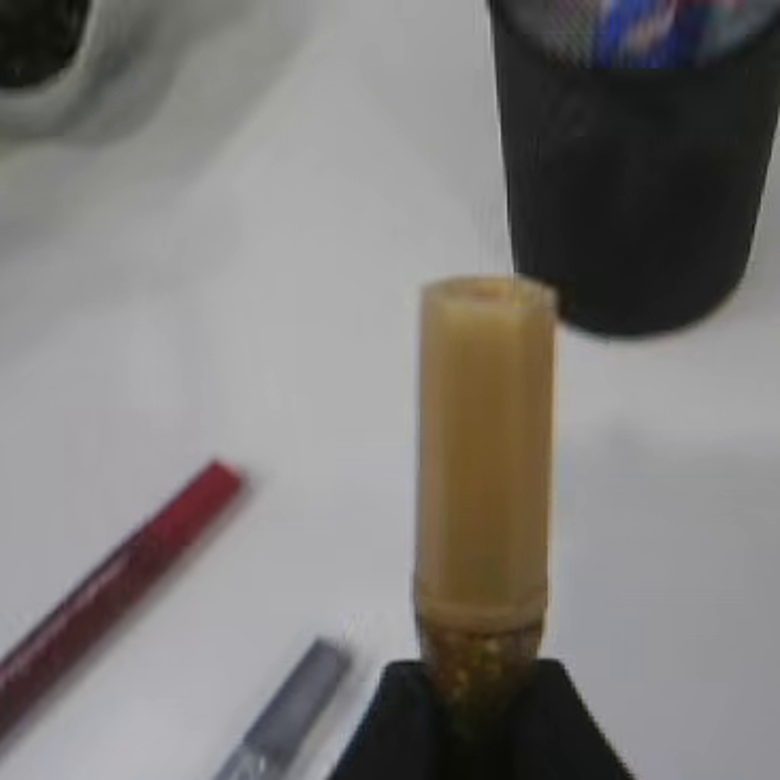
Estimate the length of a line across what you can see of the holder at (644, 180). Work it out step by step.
True span ≈ 7.2 cm
Edges: (506, 169), (766, 169)
Span in the image = 766 - 506 = 260 px
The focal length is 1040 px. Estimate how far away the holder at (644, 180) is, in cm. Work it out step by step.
Distance from the camera = focal length * true span / span in the image = 1040 * 7.2 / 260 = 28.8 cm
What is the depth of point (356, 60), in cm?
42.3
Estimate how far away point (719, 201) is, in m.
0.288
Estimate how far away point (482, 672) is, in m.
0.105
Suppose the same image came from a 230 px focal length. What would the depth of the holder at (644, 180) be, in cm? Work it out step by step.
Distance from the camera = focal length * true span / span in the image = 230 * 7.2 / 260 = 6.4 cm
